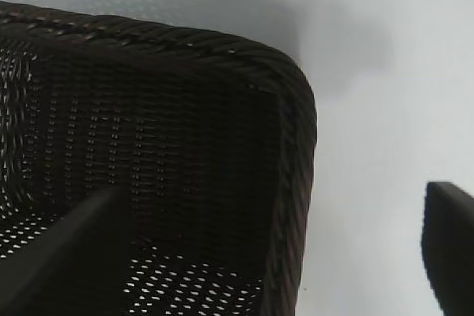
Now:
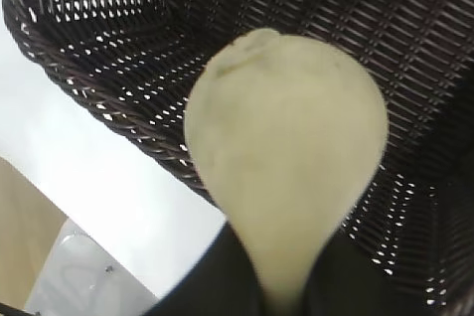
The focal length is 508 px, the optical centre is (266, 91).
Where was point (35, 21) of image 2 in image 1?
out of view
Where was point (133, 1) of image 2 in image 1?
[4, 206]
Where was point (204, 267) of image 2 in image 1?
on the gripper
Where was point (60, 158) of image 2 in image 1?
out of view
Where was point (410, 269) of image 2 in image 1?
out of view
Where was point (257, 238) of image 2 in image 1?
moved
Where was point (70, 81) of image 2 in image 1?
out of view
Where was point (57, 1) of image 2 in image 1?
out of view
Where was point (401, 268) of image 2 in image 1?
out of view
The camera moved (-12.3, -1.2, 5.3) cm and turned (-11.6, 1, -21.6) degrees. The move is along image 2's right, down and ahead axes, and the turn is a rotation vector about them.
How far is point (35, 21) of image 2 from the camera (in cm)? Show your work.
In image 1: out of view, so can't triangulate
Estimated depth ~ 27.6 cm
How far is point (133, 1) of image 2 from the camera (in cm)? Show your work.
In image 1: (4, 206)
Lens distortion: small
With the camera's turn undone = (4, 206) rotated by (11.6, -1, 21.6) degrees = (-11, -2)
Disparity in x = -11 - 133 = -144 px
Pixels from centre = -11 - 266 = -277 px
Depth = (focal length * move right - pixels from centre * move ahead) / disparity = (508 * (-12.3) - (-277) * 5.3) / (-144) = (-6248.4 - (-1468.1)) / (-144) = -4780.3 / (-144) = 33.2 cm
